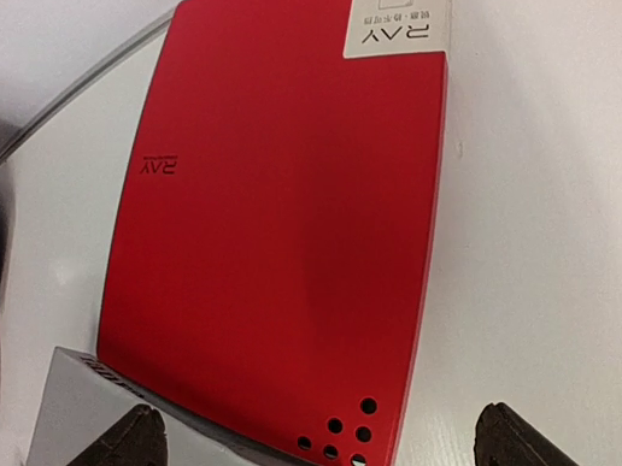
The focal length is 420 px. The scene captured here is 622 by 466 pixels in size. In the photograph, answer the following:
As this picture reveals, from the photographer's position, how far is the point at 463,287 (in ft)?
0.62

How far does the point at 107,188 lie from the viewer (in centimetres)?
31.5

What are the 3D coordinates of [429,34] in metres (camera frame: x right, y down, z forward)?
(0.063, -0.106, 0.198)

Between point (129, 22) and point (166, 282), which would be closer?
point (166, 282)

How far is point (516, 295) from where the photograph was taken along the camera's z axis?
17.7 centimetres

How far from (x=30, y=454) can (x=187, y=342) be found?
0.17 m

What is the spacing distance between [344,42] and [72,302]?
0.30 meters

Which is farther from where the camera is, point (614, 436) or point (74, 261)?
point (74, 261)

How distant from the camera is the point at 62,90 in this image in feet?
1.33

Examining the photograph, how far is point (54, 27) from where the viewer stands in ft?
1.06

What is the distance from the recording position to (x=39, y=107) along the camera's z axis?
1.395 ft

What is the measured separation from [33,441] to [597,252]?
381 millimetres

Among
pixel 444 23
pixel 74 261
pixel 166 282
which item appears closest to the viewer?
pixel 444 23

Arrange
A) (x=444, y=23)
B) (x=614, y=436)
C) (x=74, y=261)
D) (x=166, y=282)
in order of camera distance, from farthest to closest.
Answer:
(x=74, y=261) → (x=166, y=282) → (x=444, y=23) → (x=614, y=436)

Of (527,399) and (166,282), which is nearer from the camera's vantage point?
(527,399)

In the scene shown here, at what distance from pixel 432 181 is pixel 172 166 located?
176mm

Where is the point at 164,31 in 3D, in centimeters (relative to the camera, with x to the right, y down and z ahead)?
(-13.2, -17.8, 32.5)

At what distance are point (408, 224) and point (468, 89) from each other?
8.4cm

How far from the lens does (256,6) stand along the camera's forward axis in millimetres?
263

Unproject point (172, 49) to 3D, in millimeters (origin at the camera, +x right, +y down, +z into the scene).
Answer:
(-112, -146, 300)

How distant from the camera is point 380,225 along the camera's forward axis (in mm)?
193

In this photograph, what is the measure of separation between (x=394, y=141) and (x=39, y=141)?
404mm

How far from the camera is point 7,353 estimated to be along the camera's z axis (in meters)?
0.36
